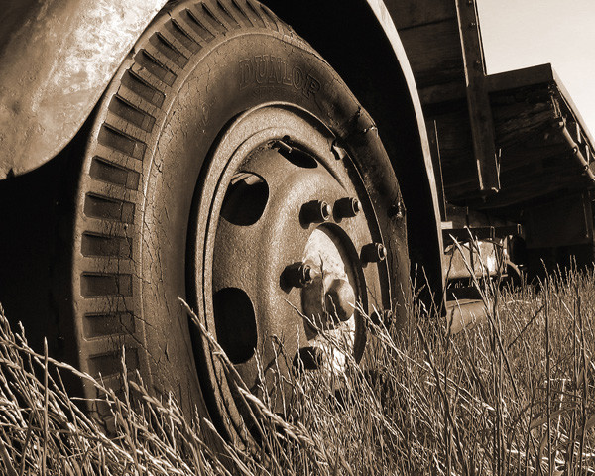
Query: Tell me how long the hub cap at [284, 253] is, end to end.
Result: About 0.48m.
